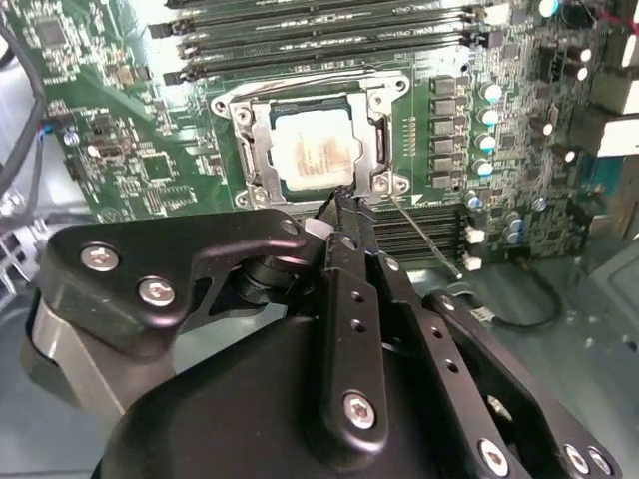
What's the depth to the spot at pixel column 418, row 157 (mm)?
~221 millimeters.

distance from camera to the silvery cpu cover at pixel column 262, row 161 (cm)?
~21.8 centimeters.

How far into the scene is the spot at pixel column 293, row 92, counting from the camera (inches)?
~7.9 inches.

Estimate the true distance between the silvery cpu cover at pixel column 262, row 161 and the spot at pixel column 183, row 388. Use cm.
~17.1 centimeters.

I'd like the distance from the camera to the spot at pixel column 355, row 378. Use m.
~0.068 meters.

